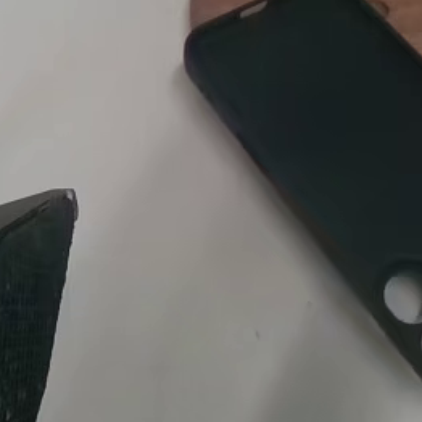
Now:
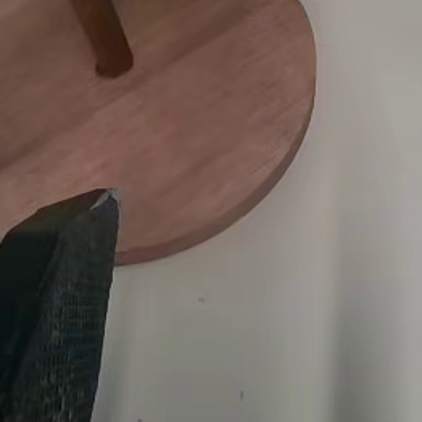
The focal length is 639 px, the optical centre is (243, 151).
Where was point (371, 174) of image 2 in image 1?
out of view
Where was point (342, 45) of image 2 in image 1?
out of view
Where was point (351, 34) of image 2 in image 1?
out of view
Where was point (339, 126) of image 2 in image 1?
out of view
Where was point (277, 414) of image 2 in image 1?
out of view
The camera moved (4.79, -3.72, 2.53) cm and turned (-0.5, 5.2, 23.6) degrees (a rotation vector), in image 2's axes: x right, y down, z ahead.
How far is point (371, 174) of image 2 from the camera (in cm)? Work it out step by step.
Same point in image 1: out of view, so can't triangulate
Depth ≈ 20.3 cm
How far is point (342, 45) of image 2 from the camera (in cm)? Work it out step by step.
Same point in image 1: out of view, so can't triangulate
Depth ≈ 23.1 cm
